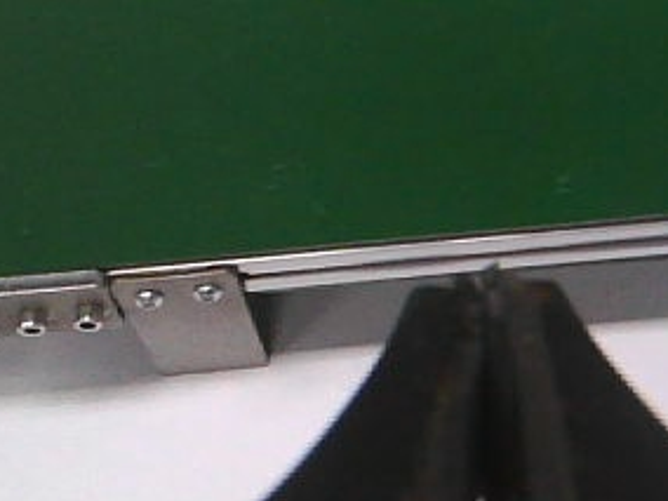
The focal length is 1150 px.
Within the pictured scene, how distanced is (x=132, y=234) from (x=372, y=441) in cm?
24.1

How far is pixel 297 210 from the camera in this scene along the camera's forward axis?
0.321m

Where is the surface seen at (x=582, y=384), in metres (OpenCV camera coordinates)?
(0.020, 0.011, 0.094)

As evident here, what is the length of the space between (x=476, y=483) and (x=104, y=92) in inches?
10.48

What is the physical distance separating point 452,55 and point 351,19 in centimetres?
3.4

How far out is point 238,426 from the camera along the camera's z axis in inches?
14.54

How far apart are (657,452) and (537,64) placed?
0.263 meters

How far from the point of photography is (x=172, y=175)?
0.329 m

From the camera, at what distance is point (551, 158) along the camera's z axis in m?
0.320

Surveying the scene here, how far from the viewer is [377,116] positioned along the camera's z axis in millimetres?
332

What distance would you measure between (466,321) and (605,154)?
0.220 meters

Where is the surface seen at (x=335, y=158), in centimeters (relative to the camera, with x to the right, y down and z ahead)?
(0.0, -2.6, 32.7)

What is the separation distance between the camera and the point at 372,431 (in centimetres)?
9.0

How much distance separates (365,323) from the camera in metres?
0.381

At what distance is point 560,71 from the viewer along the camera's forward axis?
1.090 ft

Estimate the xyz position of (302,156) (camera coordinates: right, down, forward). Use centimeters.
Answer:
(-0.9, -2.6, 32.8)

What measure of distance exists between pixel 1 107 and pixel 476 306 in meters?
0.260

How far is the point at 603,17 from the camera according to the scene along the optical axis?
1.113 ft
